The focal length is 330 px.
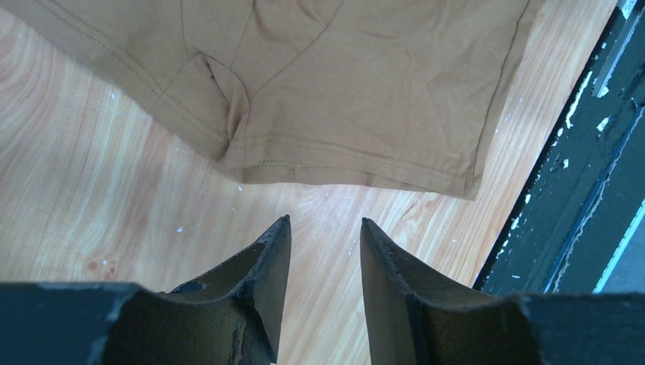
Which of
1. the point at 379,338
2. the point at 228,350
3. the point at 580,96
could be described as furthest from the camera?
the point at 580,96

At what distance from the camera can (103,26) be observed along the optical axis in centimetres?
17.9

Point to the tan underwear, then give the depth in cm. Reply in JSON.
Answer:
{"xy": [341, 99], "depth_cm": 21.6}

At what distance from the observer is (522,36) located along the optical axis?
233mm

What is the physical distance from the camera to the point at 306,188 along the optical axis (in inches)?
8.93

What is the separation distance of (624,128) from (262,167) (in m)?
0.299

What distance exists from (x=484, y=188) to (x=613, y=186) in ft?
0.418

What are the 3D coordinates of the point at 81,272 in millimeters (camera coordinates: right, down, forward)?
(-158, 56, 208)

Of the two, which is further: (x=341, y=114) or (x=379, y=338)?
(x=341, y=114)

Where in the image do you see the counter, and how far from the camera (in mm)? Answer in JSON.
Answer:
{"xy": [91, 205], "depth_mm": 200}

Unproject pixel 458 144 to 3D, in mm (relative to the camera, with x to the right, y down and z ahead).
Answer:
(96, -31, 243)

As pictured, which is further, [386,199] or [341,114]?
[386,199]

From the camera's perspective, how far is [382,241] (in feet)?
0.365

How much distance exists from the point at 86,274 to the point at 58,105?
10.6cm

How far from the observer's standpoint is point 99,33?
0.179 metres

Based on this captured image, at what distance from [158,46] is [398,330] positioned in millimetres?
196

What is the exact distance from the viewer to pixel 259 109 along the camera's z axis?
0.674ft

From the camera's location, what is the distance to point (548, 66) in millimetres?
244

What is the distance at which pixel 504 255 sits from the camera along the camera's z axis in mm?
279
